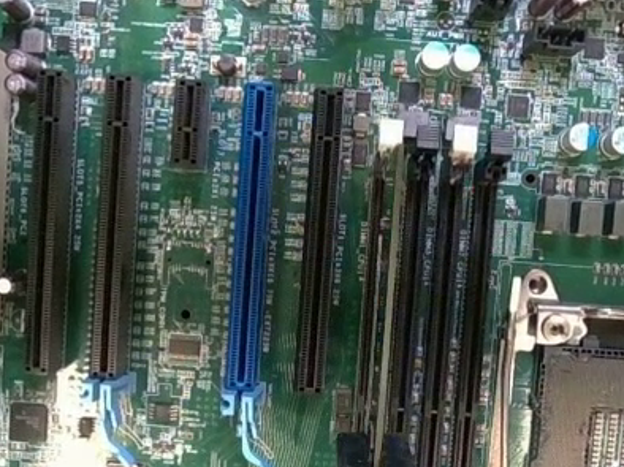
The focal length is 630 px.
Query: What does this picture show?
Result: It shows a green computer motherboard with black and blue expansion slots, memory slots and part of a processor socket.
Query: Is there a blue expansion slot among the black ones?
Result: Yes, one of the long expansion slots is blue.
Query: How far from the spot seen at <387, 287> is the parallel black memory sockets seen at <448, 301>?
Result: 19 mm
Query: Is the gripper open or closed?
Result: It is hard to be sure, as only two dark tips show at the bottom edge, with a narrow gap between them.
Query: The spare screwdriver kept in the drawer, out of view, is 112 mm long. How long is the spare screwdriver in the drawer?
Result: 112 mm
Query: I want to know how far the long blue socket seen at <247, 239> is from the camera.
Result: 186 mm
